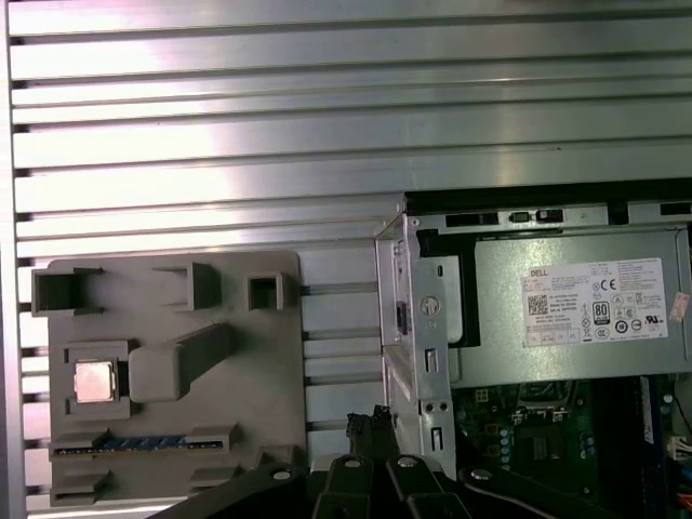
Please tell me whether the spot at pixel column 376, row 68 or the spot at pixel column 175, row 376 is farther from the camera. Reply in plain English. Checking the spot at pixel column 376, row 68 against the spot at pixel column 175, row 376, the farther from the camera turns out to be the spot at pixel column 376, row 68.
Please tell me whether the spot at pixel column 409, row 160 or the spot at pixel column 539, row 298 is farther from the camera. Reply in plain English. Checking the spot at pixel column 409, row 160 against the spot at pixel column 539, row 298, the farther from the camera turns out to be the spot at pixel column 409, row 160.
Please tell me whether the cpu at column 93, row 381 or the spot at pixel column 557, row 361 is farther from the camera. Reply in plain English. Checking the cpu at column 93, row 381 against the spot at pixel column 557, row 361, the farther from the camera turns out to be the cpu at column 93, row 381.
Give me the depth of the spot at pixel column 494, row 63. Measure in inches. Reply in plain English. The range from the camera to the spot at pixel column 494, row 63 is 15.4 inches.
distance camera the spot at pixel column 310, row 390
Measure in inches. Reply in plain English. The depth of the spot at pixel column 310, row 390 is 14.8 inches.
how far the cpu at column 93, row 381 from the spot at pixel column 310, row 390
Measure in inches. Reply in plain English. The cpu at column 93, row 381 and the spot at pixel column 310, row 390 are 7.2 inches apart.
